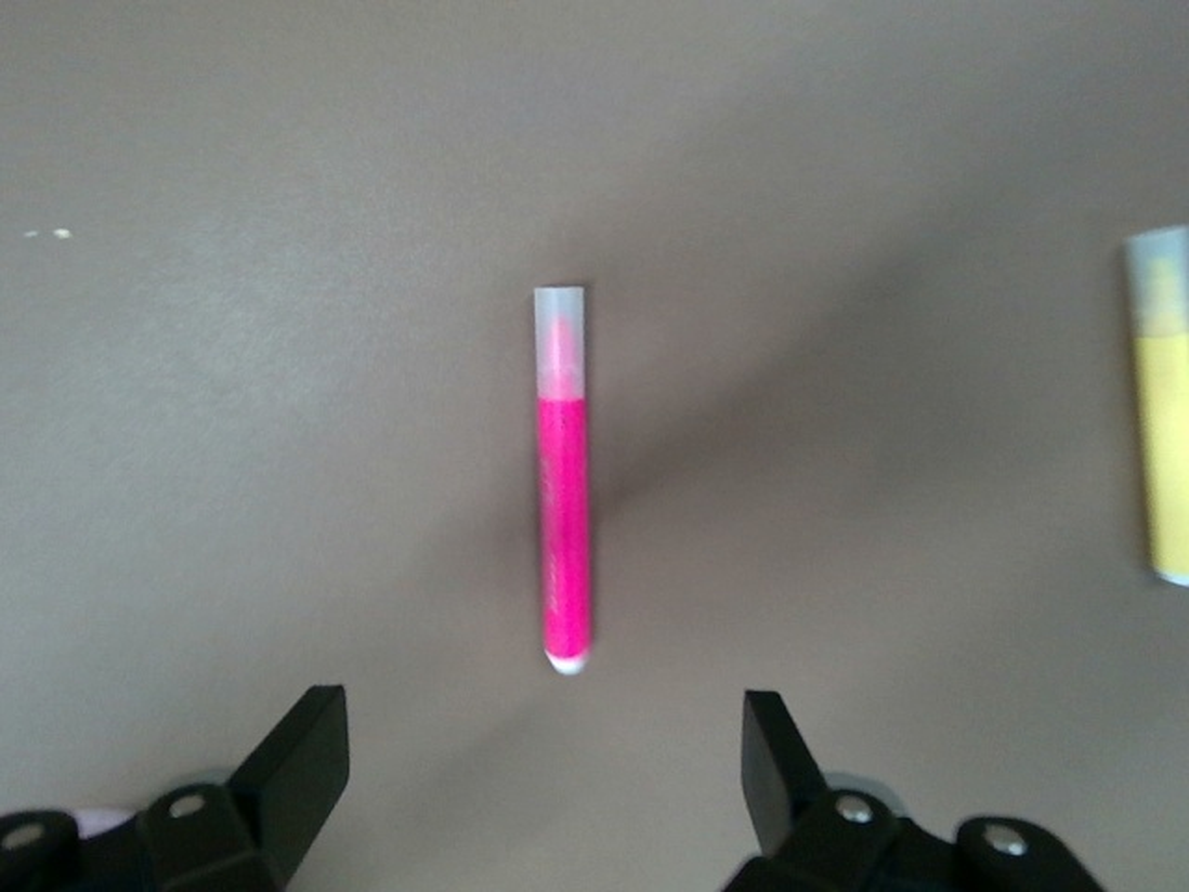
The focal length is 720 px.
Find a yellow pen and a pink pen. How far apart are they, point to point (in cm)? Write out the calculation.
Yellow pen: pixel (1158, 255), depth ≈ 24.2 cm
Pink pen: pixel (560, 305), depth ≈ 22.9 cm
Gap across the image ≈ 20.4 cm
Depth gap = 24.2 - 22.9 = 1.3 cm
Distance = sqrt(gap across the image^2 + depth gap^2) = sqrt(20.4^2 + 1.3^2) = 20.4 cm
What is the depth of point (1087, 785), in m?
0.295
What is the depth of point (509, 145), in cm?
22.3
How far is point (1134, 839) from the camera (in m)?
0.303
